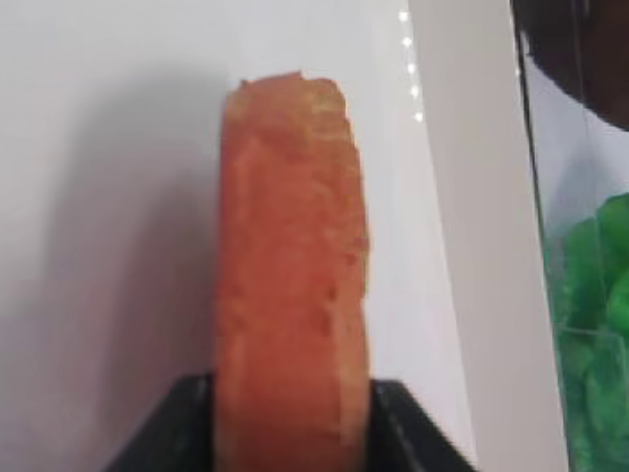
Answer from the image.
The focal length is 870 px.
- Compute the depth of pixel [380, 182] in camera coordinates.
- approx. 0.215 m
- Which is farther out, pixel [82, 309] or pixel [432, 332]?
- pixel [432, 332]
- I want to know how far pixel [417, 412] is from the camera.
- approx. 0.105 m
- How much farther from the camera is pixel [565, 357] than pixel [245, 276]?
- approx. 0.164 m
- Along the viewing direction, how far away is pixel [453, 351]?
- approx. 0.241 m
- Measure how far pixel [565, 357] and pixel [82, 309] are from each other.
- approx. 0.156 m
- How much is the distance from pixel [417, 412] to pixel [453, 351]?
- approx. 0.139 m
